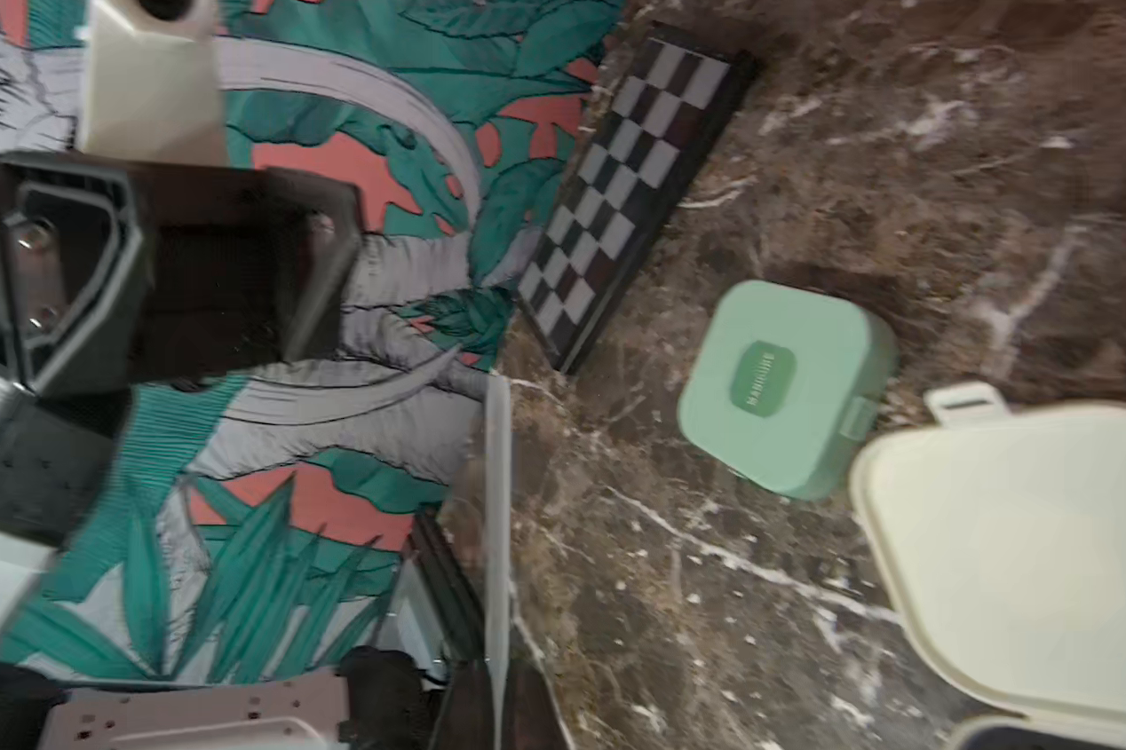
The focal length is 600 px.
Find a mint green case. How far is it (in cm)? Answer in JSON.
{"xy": [784, 389], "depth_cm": 34.0}
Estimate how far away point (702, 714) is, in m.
0.363
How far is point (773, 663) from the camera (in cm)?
33.4
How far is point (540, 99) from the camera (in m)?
0.721
